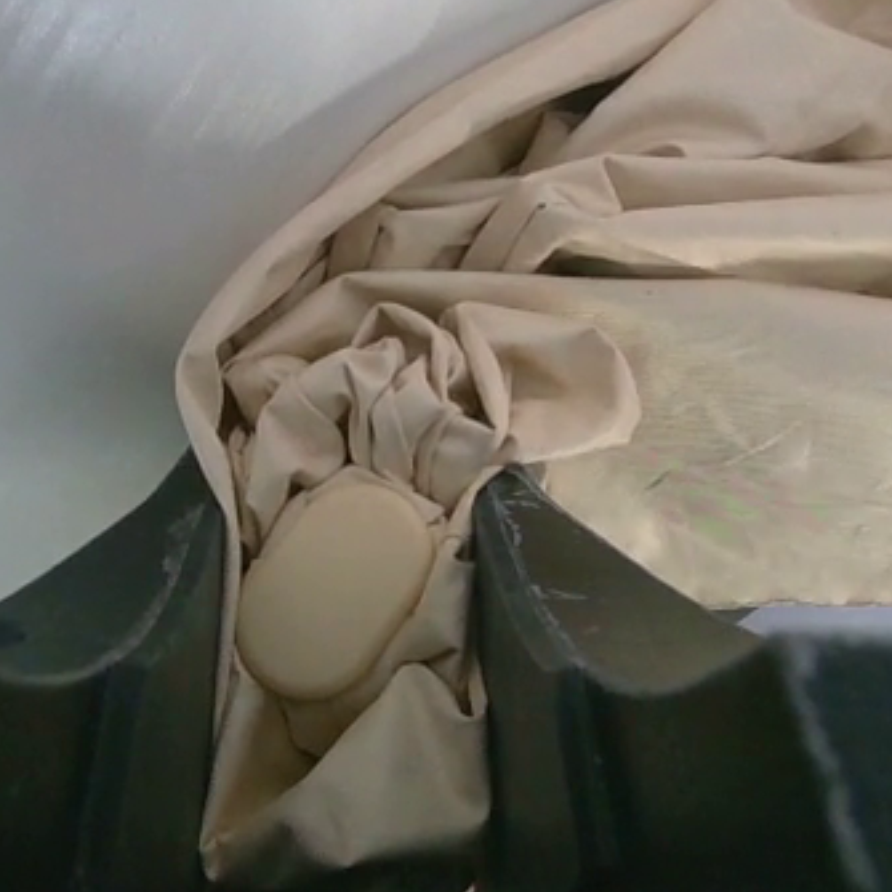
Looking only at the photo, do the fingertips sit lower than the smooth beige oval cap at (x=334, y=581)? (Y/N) N
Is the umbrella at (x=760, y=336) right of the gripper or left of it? right
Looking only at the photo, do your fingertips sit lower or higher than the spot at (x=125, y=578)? higher
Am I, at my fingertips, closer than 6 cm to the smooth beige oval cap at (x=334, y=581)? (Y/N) Y
